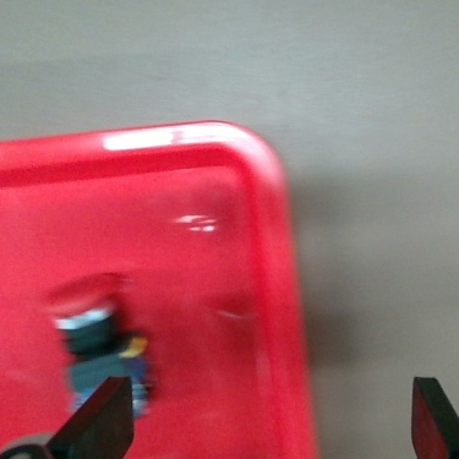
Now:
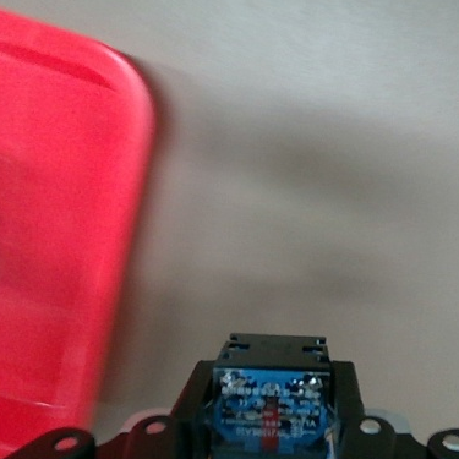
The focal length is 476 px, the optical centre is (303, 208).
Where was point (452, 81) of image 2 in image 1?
out of view
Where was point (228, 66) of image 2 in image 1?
[316, 102]
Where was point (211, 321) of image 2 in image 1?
[387, 343]
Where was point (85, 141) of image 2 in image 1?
[210, 225]
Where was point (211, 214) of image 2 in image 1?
[350, 242]
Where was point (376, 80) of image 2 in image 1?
[447, 59]
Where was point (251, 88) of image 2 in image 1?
[343, 112]
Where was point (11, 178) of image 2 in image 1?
[152, 291]
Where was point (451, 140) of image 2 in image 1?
out of view
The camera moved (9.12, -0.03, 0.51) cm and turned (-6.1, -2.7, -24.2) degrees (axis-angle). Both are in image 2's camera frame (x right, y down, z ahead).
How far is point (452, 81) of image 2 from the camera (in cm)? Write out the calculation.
In image 1: out of view, so can't triangulate
Depth by eye ≈ 25.7 cm
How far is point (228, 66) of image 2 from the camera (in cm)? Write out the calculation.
In image 1: (316, 102)
Lens distortion: small
Corrected for the turn = (316, 102) rotated by (6.1, 2.7, 24.2) degrees = (393, 68)
Shift in x = 393 - 228 = 165 px
Pixels from centre = 393 - 303 = 90 px
Depth = (focal length · move right - pixels from centre · move ahead) / shift = (476 · 9.12 - 90 · 0.51) / 165 = (4341.12 - 45.9) / 165 = 4295.22 / 165 = 26.0 cm
